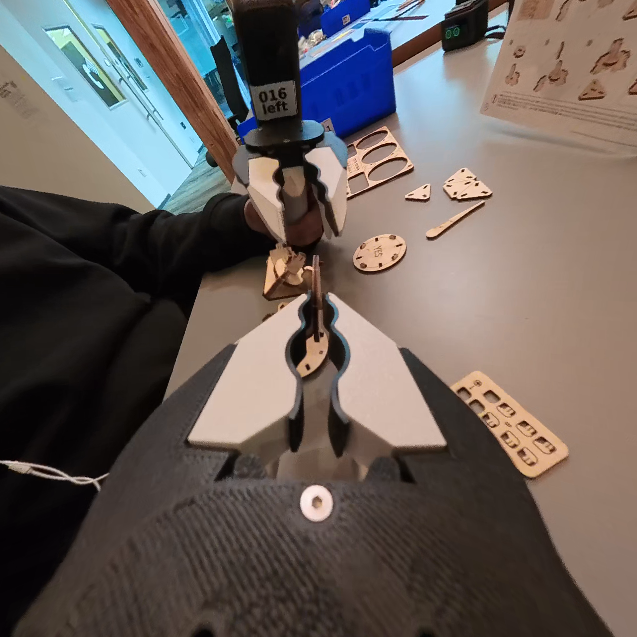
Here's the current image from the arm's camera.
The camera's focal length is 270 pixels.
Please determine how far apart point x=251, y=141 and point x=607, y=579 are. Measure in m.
0.33 meters
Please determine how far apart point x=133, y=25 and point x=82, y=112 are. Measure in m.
2.60 meters
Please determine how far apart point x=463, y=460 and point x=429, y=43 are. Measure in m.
0.94 meters
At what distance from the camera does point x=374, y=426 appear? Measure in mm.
68 millimeters
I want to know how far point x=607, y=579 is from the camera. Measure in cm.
10 centimeters
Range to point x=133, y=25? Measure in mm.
1351 millimeters
